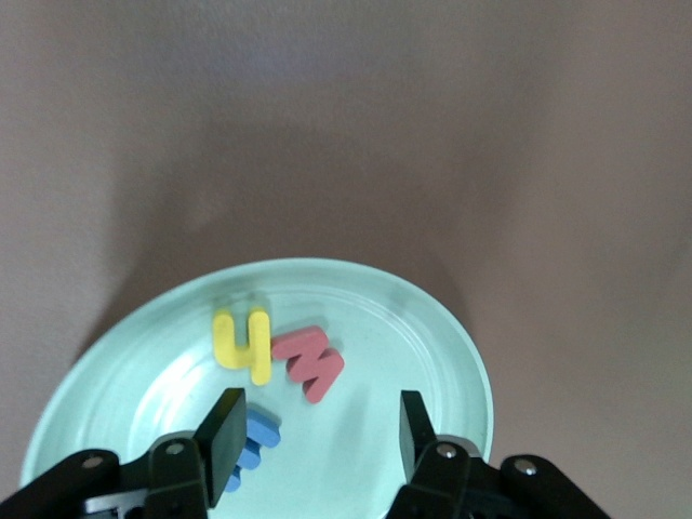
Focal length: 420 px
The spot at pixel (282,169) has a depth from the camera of 17cm.
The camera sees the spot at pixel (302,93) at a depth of 17cm.
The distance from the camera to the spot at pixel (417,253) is 20cm.
